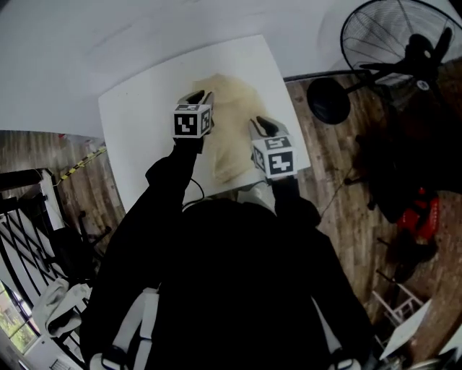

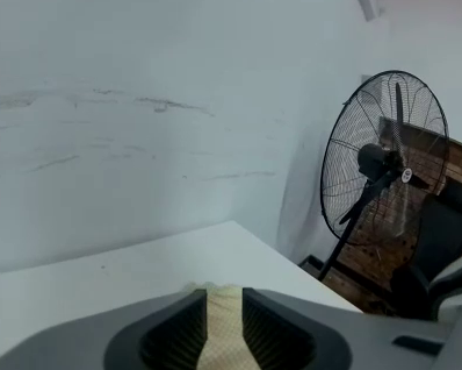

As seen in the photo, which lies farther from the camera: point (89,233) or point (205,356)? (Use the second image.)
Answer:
point (89,233)
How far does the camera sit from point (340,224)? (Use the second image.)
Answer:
about 666 mm
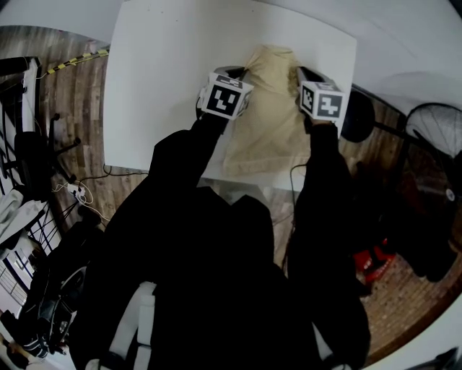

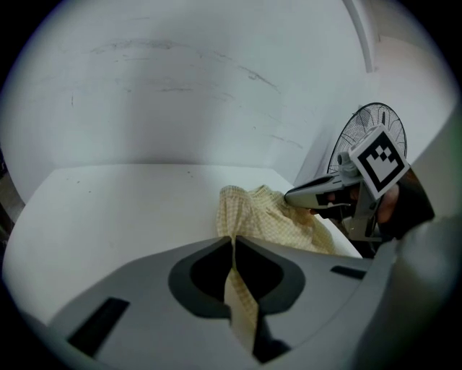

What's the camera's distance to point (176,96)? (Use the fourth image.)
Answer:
about 193 mm
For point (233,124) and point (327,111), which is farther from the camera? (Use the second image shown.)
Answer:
point (327,111)
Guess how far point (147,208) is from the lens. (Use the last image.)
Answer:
about 157 mm
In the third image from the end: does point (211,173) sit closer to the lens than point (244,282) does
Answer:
no
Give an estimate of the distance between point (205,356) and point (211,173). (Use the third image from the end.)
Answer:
about 363 mm
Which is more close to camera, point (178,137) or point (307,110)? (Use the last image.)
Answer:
point (178,137)
